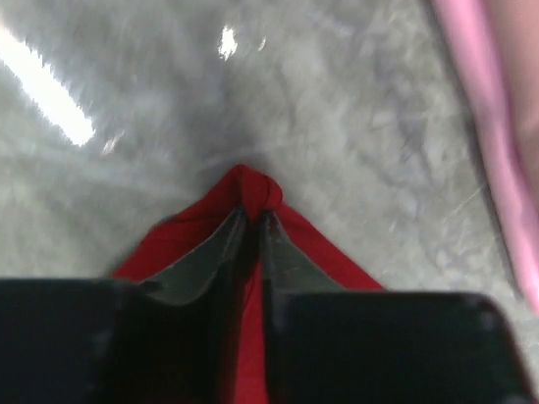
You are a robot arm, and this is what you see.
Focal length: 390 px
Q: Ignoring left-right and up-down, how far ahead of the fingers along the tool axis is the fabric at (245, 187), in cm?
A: 0.7
